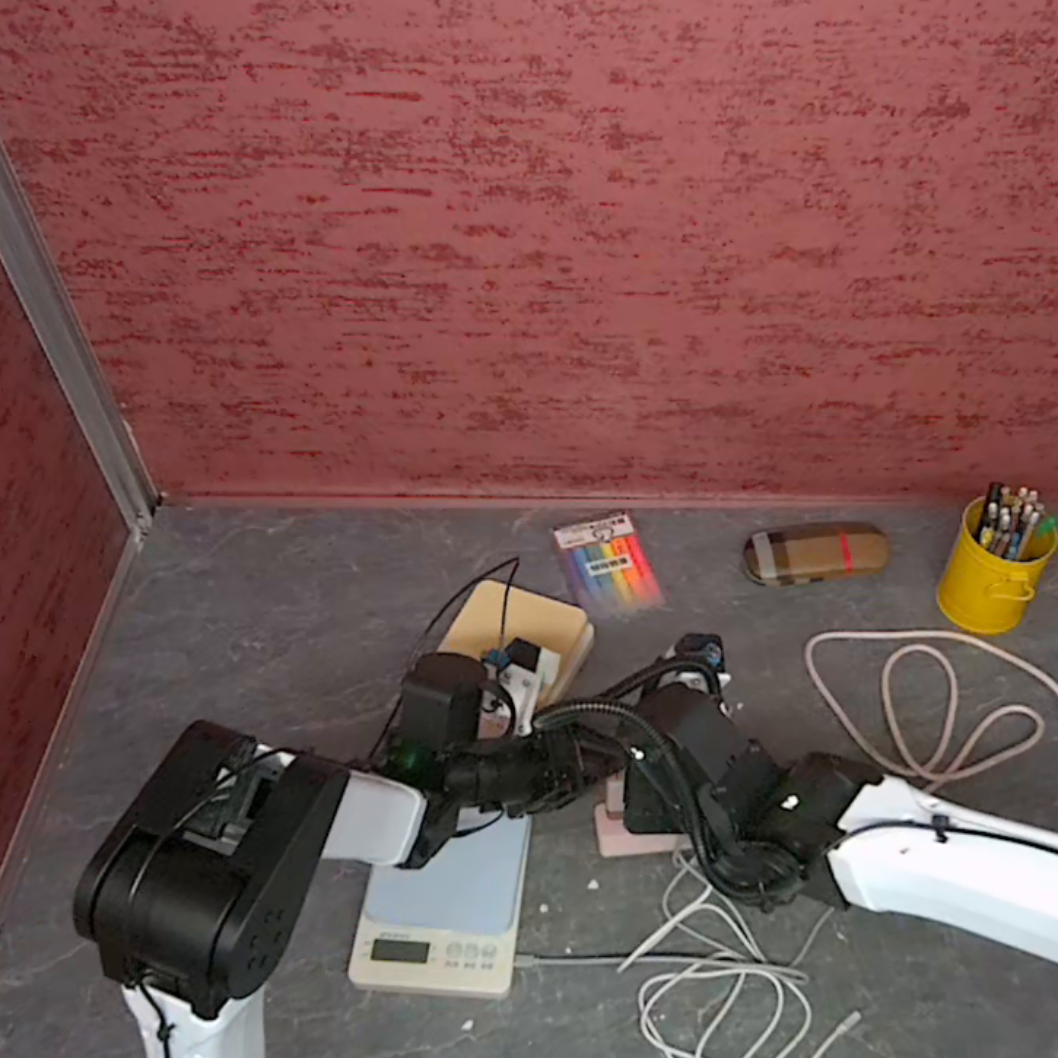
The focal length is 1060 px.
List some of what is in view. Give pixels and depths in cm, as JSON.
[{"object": "colourful highlighter pack", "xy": [607, 571], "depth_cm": 115.6}, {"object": "brown pencil case", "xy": [813, 552], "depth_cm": 115.8}, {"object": "yellow pen cup", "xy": [978, 590], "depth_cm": 107.0}]
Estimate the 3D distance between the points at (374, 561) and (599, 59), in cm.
56.9
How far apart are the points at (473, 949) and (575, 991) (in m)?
0.094
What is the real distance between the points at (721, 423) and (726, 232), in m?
0.239
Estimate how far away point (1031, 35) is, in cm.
85.7
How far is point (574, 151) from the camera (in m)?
0.930
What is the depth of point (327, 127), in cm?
91.8
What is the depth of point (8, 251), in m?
0.989
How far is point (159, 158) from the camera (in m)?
0.941
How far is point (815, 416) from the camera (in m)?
1.165
